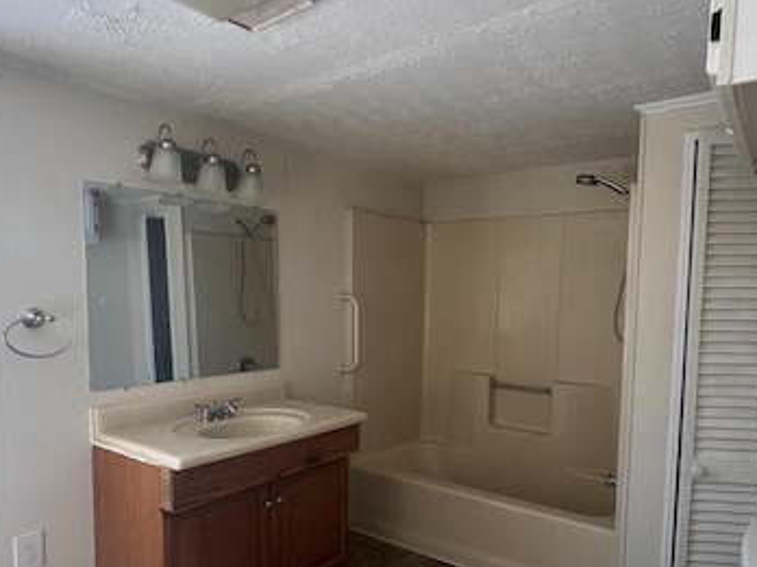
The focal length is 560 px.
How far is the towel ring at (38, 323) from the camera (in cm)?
189.1
